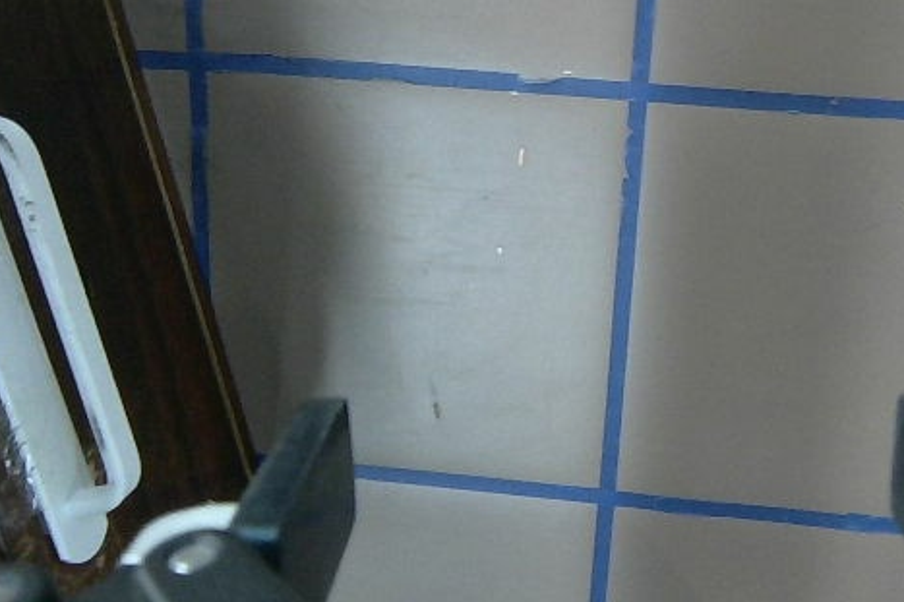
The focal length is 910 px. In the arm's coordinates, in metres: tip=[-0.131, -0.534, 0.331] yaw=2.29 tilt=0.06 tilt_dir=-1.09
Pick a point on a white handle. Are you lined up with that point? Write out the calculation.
White handle: pixel (72, 502)
Going straight down, the gripper lands at: (625, 152)
Offset right in the picture ≈ -0.223 m
Offset up in the picture ≈ -0.120 m
Picture right, in the arm's axes = (cos(yaw), sin(yaw)) = (cos(2.29), sin(2.29)) = (-0.659, 0.752)
Picture up, in the arm's axes = (-sin(yaw), cos(yaw)) = (-0.752, -0.659)
Move = offset right × picture right + offset up × picture up = -0.223 × (-0.659, 0.752) + (-0.120) × (-0.752, -0.659) = (0.237, -0.089) m
Target = tip + move = (-0.131, -0.534) + (0.237, -0.089) = (0.106, -0.623) m
Distance to move = √(0.237² + (-0.089)²) = 0.253 m
Lined up (within 0.02 m)? 0.253 ≥ 0.02, so no
